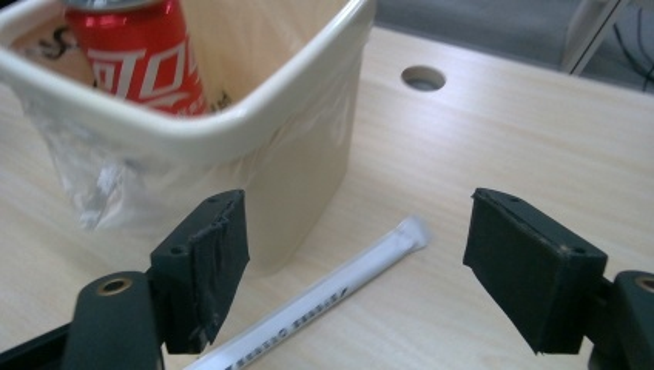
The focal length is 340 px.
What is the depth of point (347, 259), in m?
0.24
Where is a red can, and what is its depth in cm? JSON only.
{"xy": [130, 34], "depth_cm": 16.2}
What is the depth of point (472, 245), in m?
0.09
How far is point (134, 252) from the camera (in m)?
0.25
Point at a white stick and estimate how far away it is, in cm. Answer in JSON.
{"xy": [309, 307], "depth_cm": 21.8}
